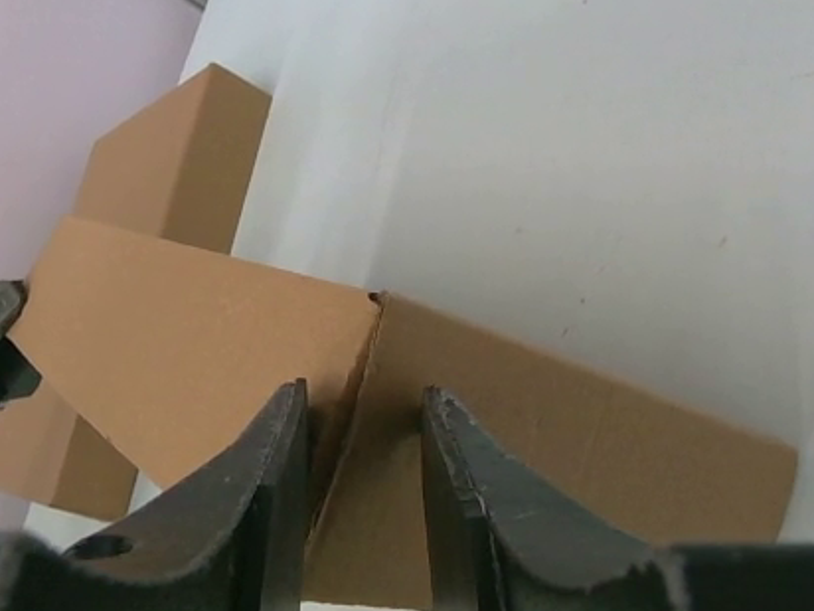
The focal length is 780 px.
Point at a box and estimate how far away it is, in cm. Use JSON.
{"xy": [162, 339], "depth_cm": 22.6}
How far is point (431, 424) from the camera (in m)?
0.130
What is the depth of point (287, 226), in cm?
58.3
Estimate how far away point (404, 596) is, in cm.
16.5
